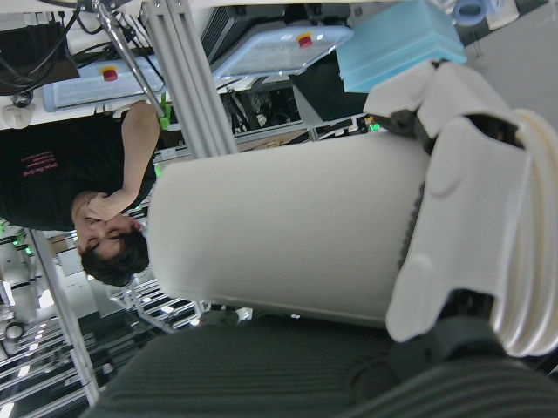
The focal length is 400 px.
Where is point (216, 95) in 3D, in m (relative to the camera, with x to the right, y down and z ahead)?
(-0.091, -0.168, 0.580)

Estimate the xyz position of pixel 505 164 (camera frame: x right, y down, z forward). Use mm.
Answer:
(43, -9, 77)

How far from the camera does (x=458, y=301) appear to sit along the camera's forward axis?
0.081 metres

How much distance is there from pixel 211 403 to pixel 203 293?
0.190 ft

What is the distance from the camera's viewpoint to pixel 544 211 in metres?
0.081

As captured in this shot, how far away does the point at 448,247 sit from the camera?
3.14 inches

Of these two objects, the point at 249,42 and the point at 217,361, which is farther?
the point at 249,42

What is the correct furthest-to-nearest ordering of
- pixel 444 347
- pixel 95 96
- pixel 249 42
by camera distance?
pixel 95 96, pixel 249 42, pixel 444 347

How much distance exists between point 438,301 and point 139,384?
6.1 cm

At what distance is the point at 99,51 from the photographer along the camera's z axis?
2.376 ft

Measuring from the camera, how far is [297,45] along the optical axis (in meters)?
0.794

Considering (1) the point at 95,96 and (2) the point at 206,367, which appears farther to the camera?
(1) the point at 95,96

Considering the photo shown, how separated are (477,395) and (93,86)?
97.6 cm

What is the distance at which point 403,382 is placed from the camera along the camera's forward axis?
7.3 centimetres

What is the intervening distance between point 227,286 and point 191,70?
0.509m

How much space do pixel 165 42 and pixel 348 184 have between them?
0.546 meters

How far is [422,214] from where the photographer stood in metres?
0.085

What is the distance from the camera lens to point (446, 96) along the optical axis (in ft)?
0.294

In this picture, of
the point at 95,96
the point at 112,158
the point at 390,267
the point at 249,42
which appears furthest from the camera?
the point at 112,158

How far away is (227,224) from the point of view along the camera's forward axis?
12.1 cm

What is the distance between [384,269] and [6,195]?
1312 mm

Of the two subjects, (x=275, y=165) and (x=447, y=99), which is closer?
(x=447, y=99)

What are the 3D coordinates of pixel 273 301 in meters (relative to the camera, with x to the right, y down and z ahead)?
(-0.002, 0.026, 0.119)
